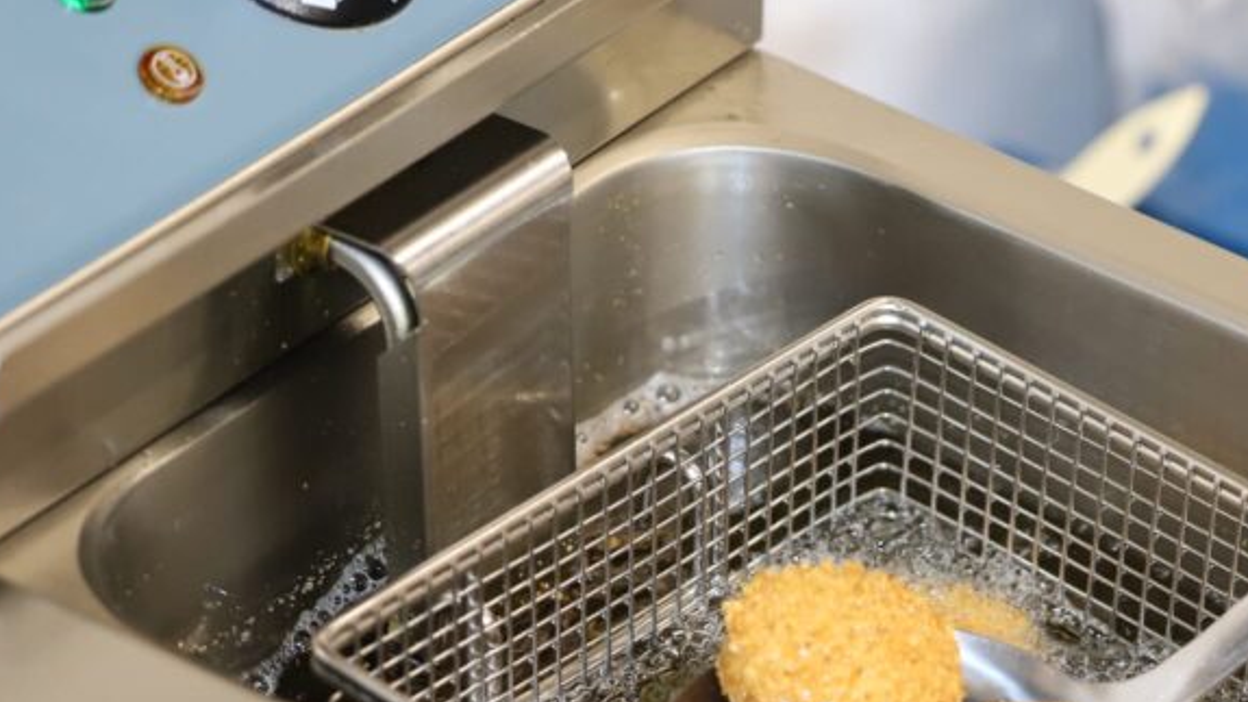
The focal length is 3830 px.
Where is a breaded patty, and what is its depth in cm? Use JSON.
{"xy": [840, 661], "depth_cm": 74.0}
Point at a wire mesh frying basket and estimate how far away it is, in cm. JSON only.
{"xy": [944, 470], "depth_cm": 82.2}
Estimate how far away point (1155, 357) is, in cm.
81.3
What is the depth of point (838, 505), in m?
0.829
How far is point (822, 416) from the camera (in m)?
0.819
